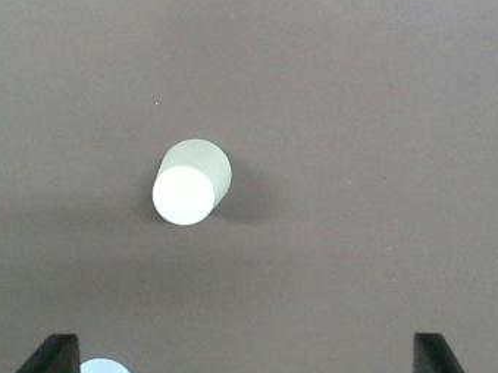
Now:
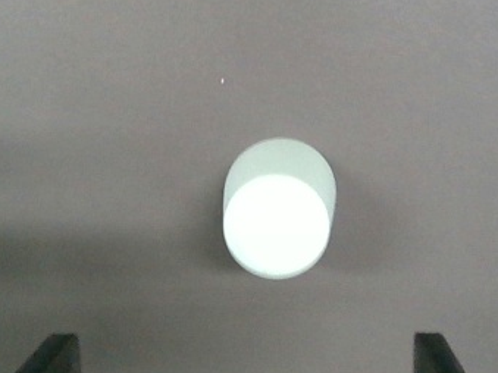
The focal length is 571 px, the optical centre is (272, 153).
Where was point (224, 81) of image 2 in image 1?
[158, 103]
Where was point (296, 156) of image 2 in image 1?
[204, 151]
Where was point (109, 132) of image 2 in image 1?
[86, 136]
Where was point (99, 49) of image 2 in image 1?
[78, 83]
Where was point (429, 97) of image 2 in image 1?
[289, 113]
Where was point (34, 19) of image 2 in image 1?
[35, 65]
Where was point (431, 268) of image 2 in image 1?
[294, 220]
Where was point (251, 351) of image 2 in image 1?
[182, 274]
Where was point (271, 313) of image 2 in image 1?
[193, 250]
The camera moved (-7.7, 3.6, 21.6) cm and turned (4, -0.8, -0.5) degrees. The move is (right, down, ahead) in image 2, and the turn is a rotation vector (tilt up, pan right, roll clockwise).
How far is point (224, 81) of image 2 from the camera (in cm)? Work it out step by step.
Match in image 1: (158, 103)
Lens distortion: small
Without the rotation = (158, 103) rotated by (-4, 0.8, 0.5) degrees = (167, 142)
Disparity in y = 142 - 81 = 61 px
Pixels from centre = 142 - 153 = -11 px
Depth = (focal length * move down - pixels from centre * move ahead) / disparity = (571 * 3.6 - (-11) * 21.6) / 61 = (2055.6 - (-237.6)) / 61 = 2293.2 / 61 = 37.6 cm
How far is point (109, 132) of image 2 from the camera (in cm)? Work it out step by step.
Match in image 1: (86, 136)
Lens distortion: small
Without the rotation = (86, 136) rotated by (-4, 0.8, 0.5) degrees = (95, 174)
Disparity in y = 174 - 132 = 42 px
Pixels from centre = 174 - 153 = 21 px
Depth = (focal length * move down - pixels from centre * move ahead) / disparity = (571 * 3.6 - 21 * 21.6) / 42 = (2055.6 - 453.6) / 42 = 1602 / 42 = 38.1 cm
